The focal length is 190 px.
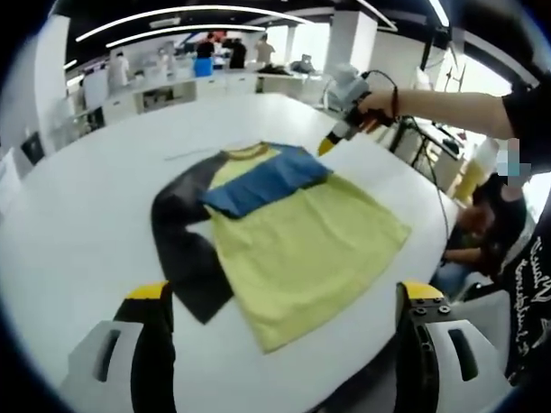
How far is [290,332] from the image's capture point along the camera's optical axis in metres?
0.191

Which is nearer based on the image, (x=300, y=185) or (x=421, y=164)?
(x=300, y=185)

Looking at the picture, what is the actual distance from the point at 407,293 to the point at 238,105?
941mm

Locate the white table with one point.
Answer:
(87, 200)

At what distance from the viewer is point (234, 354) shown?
0.165 m

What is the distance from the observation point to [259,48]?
3.718 m

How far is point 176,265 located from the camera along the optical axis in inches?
9.29

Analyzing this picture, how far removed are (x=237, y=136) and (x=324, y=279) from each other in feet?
1.534

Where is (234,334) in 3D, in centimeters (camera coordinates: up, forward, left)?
(-14.9, 18.3, 4.9)

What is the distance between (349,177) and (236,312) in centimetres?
38.8

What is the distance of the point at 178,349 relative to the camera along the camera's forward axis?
15.5cm

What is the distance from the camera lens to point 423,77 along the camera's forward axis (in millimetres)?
2563

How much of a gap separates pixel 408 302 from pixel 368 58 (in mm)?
5134

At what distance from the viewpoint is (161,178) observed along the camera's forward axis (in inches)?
14.52

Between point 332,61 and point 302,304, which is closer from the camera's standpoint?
point 302,304

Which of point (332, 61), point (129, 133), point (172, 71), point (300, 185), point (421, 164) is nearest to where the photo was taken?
point (300, 185)

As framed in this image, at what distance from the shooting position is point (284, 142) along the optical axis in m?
0.543

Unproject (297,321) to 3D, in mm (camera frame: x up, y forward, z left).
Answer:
(-139, 201, -25)
